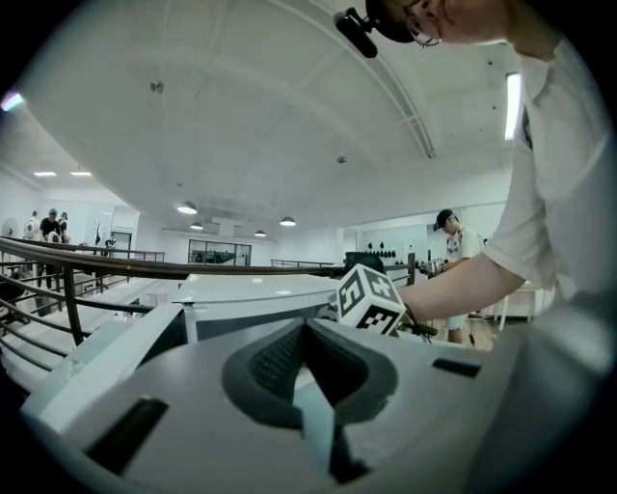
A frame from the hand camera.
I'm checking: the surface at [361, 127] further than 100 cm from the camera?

Yes.

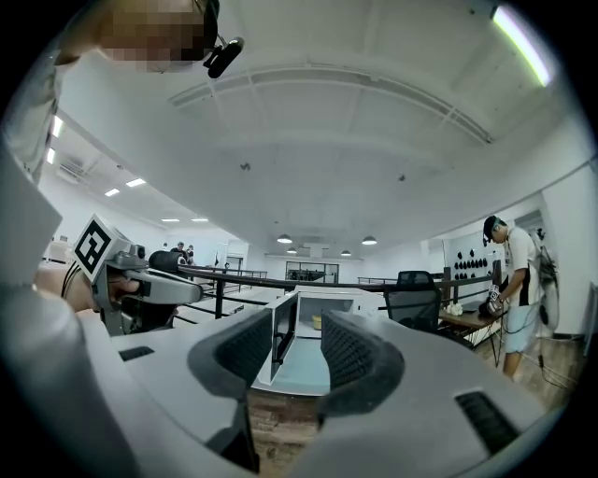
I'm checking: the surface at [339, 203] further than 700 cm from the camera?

No.

